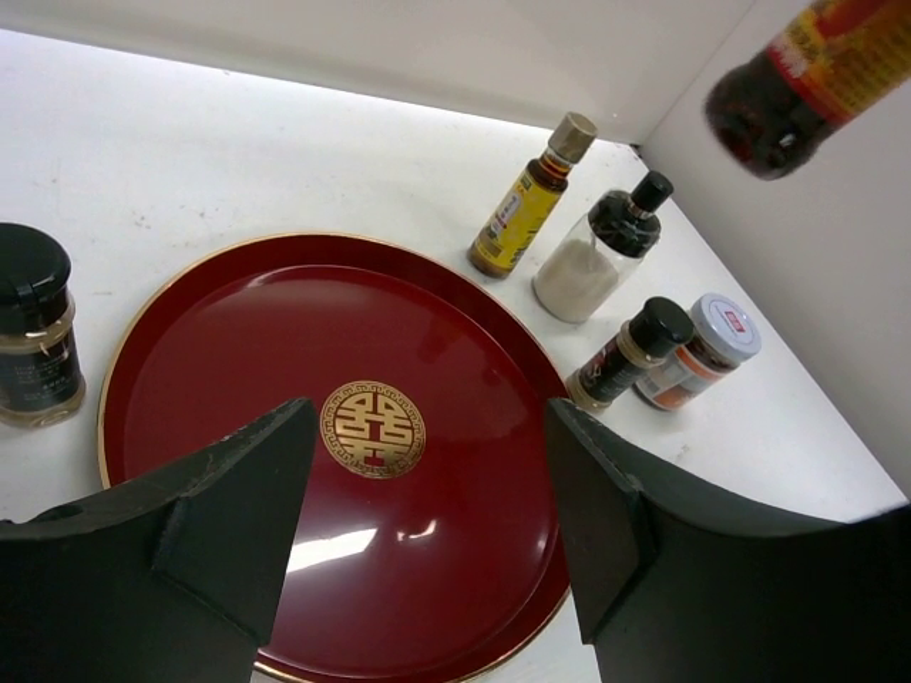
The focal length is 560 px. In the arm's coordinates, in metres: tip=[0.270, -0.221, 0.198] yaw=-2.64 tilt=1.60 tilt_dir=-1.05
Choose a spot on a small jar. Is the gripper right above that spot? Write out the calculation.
Small jar: pixel (43, 384)
Going straight down, the gripper lands at: (282, 606)
Gap right in the image ≈ -0.134 m
Gap up in the image ≈ 0.072 m
Image right, in the arm's axes = (cos(yaw), sin(yaw)) = (cos(-2.64), sin(-2.64)) = (-0.877, -0.481)
Image up, in the arm's axes = (-sin(yaw), cos(yaw)) = (0.481, -0.877)
Move = gap right × image right + gap up × image up = -0.134 × (-0.877, -0.481) + 0.072 × (0.481, -0.877) = (0.152, 0.001) m
New position = tip + move = (0.270, -0.221) + (0.152, 0.001) = (0.422, -0.220) m
Length of the move = √(0.152² + 0.001²) = 0.152 m
Lined up (within 0.02 m)? 0.152 ≥ 0.02, so no
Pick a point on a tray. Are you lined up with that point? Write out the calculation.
Tray: pixel (429, 568)
Going straight down, the gripper lands at: (282, 606)
Gap right in the image ≈ 0.079 m
Gap up in the image ≈ 0.031 m
Image right, in the arm's axes = (cos(yaw), sin(yaw)) = (cos(-2.64), sin(-2.64)) = (-0.877, -0.481)
Image up, in the arm's axes = (-sin(yaw), cos(yaw)) = (0.481, -0.877)
Move = gap right × image right + gap up × image up = 0.079 × (-0.877, -0.481) + 0.031 × (0.481, -0.877) = (-0.054, -0.065) m
New position = tip + move = (0.270, -0.221) + (-0.054, -0.065) = (0.216, -0.286) m
Length of the move = √((-0.054)² + (-0.065)²) = 0.085 m
Lined up (within 0.02 m)? 0.085 ≥ 0.02, so no
